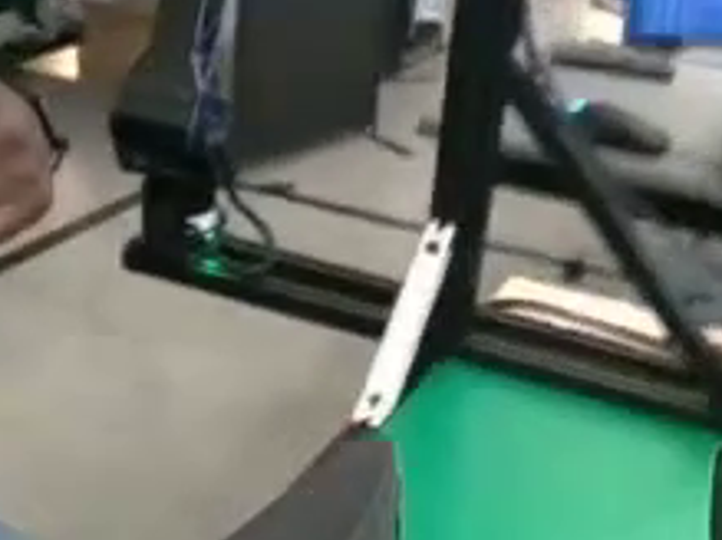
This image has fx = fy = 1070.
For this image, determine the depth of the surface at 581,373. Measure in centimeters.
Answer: 77.7 centimetres
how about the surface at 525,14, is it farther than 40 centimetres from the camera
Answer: yes
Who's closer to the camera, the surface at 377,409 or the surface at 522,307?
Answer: the surface at 377,409
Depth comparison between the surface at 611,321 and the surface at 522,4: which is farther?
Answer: the surface at 611,321
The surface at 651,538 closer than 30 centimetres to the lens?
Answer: no
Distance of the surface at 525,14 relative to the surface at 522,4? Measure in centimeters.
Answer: 1.1 centimetres
